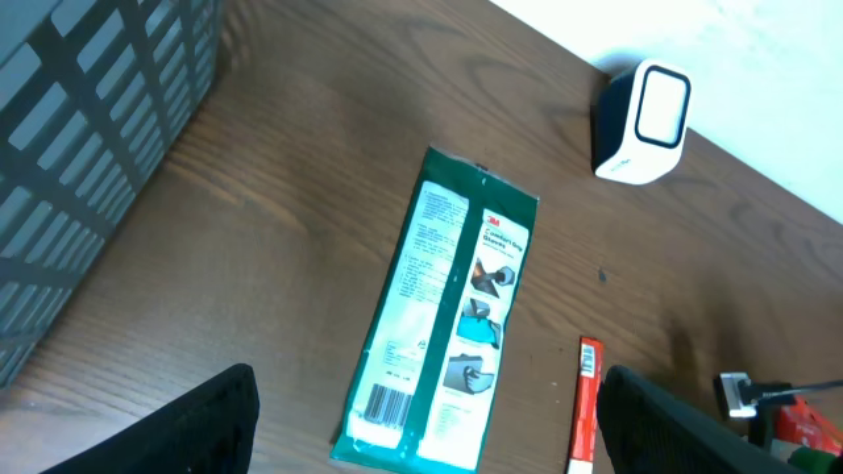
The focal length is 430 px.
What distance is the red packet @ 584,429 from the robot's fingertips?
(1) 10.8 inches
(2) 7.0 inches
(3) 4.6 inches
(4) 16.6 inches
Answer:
4
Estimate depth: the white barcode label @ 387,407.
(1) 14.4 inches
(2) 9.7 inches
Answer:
1
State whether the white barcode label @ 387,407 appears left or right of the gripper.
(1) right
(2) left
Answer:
2
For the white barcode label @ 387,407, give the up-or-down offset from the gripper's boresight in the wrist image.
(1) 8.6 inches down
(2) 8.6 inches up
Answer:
1
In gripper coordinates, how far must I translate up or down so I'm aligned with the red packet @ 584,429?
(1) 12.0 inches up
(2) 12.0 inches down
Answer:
2
